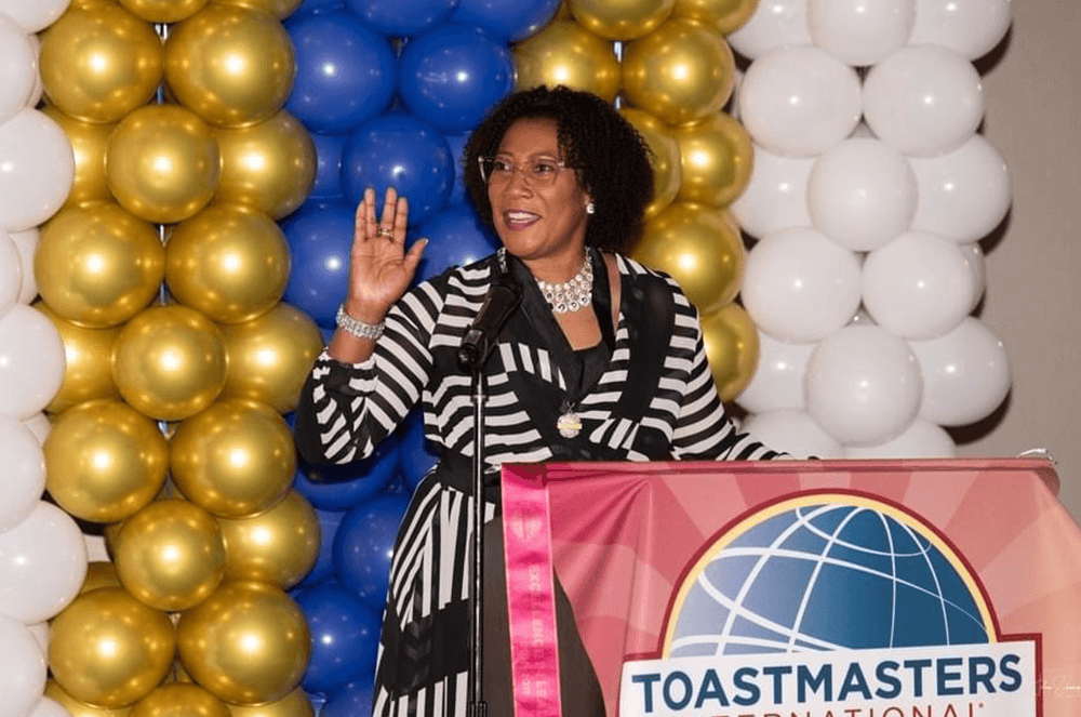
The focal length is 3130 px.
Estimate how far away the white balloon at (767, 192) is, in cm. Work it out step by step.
Opposite edges: (758, 145), (758, 239)
True size ≈ 24.8 cm
Size in pixels = 239 − 145 = 94 px
Depth = focal length × true size ÷ size in pixels = 3130 × 24.8 ÷ 94 = 825.8 cm
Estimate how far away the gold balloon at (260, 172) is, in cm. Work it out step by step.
Opposite edges: (279, 112), (278, 220)
True size ≈ 25.0 cm
Size in pixels = √((279 − 278)² + (220 − 112)²) = 108 px
Depth = focal length × true size ÷ size in pixels = 3130 × 25.0 ÷ 108 = 724.5 cm
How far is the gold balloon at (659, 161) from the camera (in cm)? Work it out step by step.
Opposite edges: (630, 107), (656, 215)
True size ≈ 27.8 cm
Size in pixels = √((656 − 630)² + (215 − 107)²) = 111 px
Depth = focal length × true size ÷ size in pixels = 3130 × 27.8 ÷ 111 = 783.9 cm
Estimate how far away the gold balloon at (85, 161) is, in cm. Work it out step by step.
Opposite edges: (69, 116), (69, 204)
True size ≈ 20.0 cm
Size in pixels = 204 − 116 = 88 px
Depth = focal length × true size ÷ size in pixels = 3130 × 20.0 ÷ 88 = 711.4 cm
